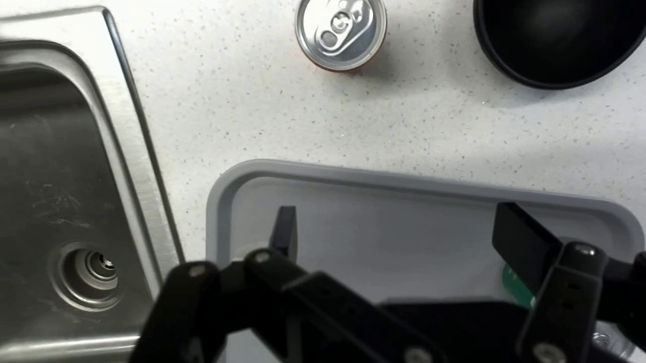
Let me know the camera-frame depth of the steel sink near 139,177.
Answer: About 0.36 m.
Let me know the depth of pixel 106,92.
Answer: About 0.34 m.
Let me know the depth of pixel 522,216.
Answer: About 0.14 m.
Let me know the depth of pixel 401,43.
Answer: About 0.32 m.
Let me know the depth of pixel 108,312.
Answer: About 0.53 m.
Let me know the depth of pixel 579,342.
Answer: About 0.07 m.
